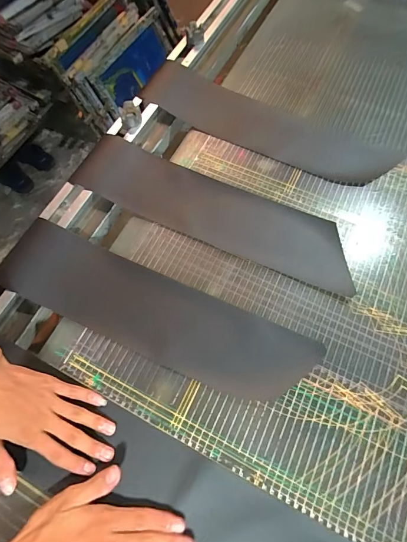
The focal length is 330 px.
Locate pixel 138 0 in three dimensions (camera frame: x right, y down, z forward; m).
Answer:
(-0.301, -1.261, 1.441)

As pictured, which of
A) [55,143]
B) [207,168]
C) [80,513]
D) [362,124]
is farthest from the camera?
[55,143]

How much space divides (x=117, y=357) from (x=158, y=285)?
0.371 ft

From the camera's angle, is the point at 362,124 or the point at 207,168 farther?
the point at 362,124

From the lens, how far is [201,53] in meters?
0.669

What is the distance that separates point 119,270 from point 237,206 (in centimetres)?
21.7

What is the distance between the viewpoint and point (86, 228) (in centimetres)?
54.4

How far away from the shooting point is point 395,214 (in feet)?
1.760

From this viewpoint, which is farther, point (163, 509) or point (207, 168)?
point (207, 168)

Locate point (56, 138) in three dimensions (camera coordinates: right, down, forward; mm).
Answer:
(-731, -664, 1606)

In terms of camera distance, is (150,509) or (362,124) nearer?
(150,509)

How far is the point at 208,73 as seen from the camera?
0.680 metres

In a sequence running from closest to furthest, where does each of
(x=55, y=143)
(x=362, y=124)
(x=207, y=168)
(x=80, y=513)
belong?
(x=80, y=513)
(x=207, y=168)
(x=362, y=124)
(x=55, y=143)

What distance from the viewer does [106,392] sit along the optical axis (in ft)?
1.478

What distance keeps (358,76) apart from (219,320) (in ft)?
2.081

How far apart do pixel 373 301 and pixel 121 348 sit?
0.367 meters

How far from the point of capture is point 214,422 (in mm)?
433

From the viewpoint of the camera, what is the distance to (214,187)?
0.558 metres

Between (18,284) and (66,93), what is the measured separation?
1.188m

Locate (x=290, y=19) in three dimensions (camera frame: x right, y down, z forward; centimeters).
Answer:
(23.1, -67.0, 82.1)

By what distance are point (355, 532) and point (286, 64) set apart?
2.616 ft

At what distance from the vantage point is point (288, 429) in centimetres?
42.8

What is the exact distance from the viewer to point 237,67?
2.386 feet
